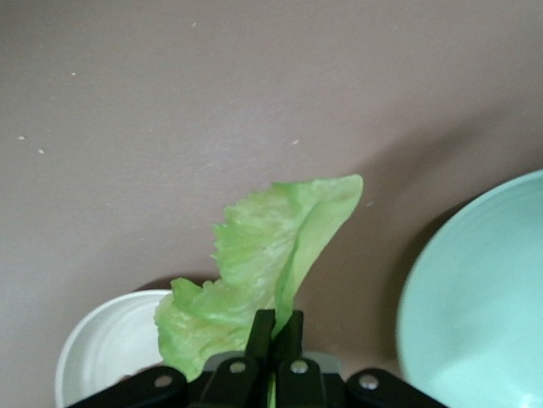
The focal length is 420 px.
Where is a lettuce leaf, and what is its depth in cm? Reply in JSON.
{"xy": [274, 235], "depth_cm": 15.9}
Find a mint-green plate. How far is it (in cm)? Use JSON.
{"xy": [526, 333], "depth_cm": 25.5}
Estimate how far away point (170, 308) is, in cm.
18.5
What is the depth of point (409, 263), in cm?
26.9
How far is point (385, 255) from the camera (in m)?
0.272
